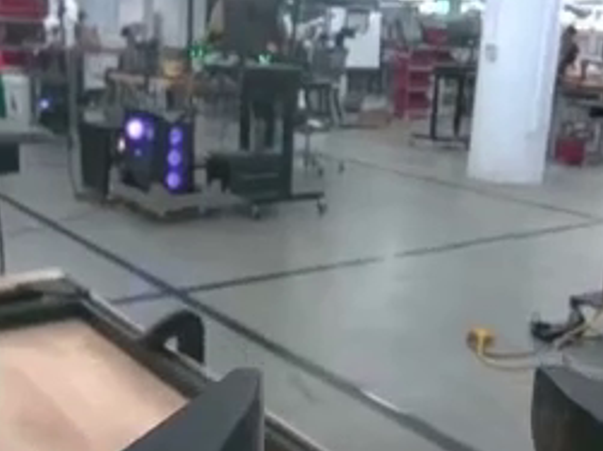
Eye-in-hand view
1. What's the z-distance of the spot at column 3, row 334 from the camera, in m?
Approximately 0.77 metres.
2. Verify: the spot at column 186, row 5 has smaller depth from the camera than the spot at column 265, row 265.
No.
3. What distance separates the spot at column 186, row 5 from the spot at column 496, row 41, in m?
Approximately 2.19 metres.
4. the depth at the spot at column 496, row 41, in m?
Approximately 5.54 metres.
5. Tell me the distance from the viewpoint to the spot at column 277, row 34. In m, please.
Approximately 5.18 metres.
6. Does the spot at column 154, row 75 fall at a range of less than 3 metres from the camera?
No.
